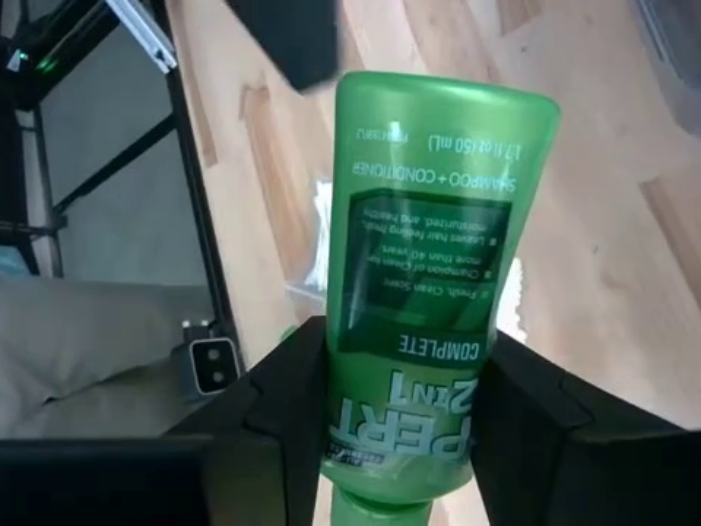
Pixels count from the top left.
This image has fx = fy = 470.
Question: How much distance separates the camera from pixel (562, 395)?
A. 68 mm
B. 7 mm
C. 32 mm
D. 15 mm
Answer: A

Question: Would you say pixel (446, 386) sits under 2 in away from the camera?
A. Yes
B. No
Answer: B

